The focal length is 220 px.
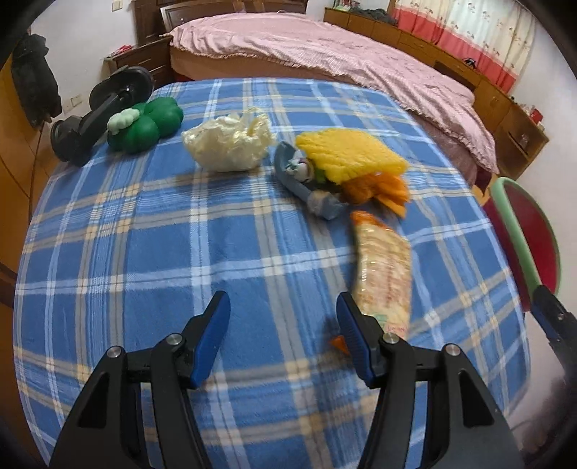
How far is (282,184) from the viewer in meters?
0.18

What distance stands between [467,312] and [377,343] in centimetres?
13.7

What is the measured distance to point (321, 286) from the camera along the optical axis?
0.14m

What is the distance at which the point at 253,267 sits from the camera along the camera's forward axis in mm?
139

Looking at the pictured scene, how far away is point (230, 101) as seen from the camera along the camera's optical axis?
0.24 m

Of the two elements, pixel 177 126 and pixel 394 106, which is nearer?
pixel 177 126

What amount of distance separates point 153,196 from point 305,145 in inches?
5.09

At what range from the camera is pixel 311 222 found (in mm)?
161

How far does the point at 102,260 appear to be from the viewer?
126mm

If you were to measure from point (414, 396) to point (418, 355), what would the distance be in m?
0.03

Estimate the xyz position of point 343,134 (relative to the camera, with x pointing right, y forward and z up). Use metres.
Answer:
(0.047, 0.162, 0.084)

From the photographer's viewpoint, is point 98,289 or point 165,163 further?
point 165,163

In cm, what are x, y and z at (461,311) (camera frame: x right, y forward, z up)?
(14.6, 13.5, -6.0)

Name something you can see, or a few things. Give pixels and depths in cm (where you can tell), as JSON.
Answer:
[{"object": "blue checked worktop", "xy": [152, 231], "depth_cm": 14.3}, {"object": "yellow foam net", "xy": [350, 155]}, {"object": "crumpled white bag", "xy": [227, 146], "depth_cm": 14.6}, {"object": "snack packet", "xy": [382, 269], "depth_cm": 12.7}]

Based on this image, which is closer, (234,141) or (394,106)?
(234,141)

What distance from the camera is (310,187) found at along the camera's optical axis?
0.16m

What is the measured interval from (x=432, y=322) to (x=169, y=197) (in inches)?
8.88

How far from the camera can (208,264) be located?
13.7cm
